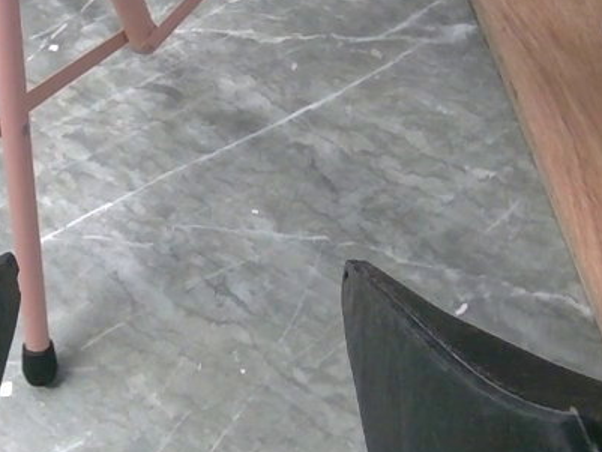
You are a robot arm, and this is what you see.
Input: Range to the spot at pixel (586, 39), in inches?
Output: ~16.6 inches
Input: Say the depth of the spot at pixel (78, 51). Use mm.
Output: ~451 millimetres
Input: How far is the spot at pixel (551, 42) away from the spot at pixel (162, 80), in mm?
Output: ~249 millimetres
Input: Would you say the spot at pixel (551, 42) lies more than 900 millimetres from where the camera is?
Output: no
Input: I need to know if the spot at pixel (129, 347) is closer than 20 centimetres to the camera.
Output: no
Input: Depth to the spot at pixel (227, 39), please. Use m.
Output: ~0.449 metres
